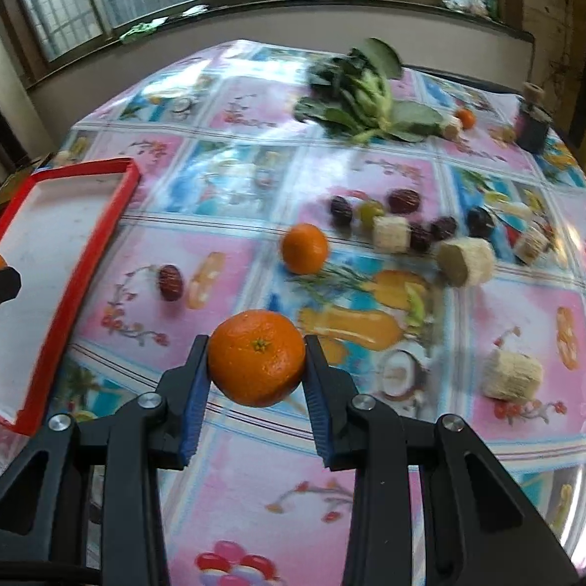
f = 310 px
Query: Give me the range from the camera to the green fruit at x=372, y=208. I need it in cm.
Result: 20.9 centimetres.
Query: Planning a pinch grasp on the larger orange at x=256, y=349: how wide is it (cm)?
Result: 3.3 centimetres.
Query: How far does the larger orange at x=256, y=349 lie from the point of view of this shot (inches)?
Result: 3.8 inches.
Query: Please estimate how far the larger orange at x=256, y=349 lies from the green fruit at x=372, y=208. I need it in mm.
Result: 158 millimetres.
